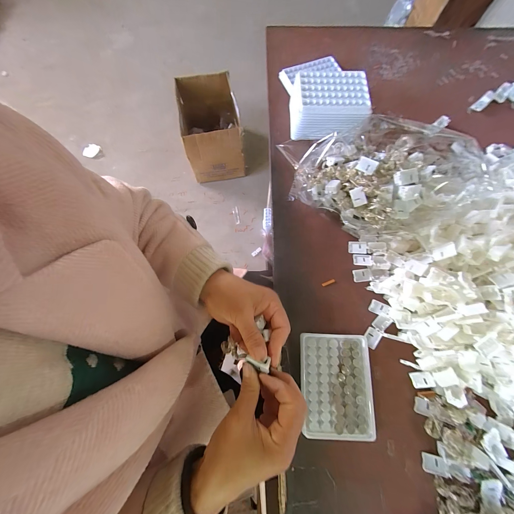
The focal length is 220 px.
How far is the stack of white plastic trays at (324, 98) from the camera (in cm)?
44.1
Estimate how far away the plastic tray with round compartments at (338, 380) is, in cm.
32.1
